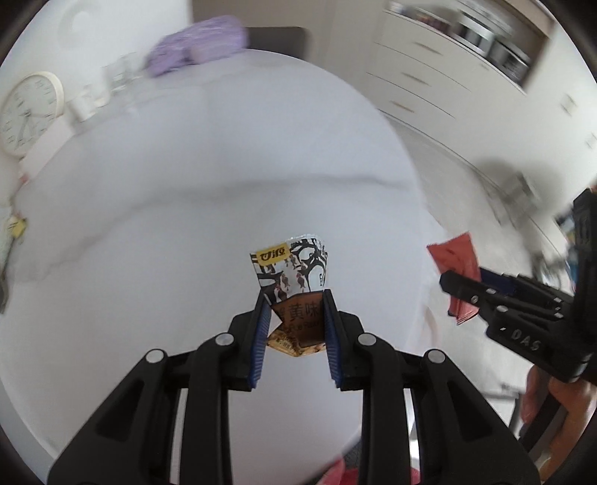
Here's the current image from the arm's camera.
Question: Give the depth of the spot at pixel (183, 175) relative to the camera. I need it in metres. Answer in JSON.
Answer: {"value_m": 0.315}

Question: The spot at pixel (223, 134) — depth, in metres? Answer in JSON.
Answer: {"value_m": 0.360}

Question: how far away is the spot at pixel (135, 188) from the camera in this shot
I need it in metres. Answer in JSON.
Answer: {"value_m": 0.300}

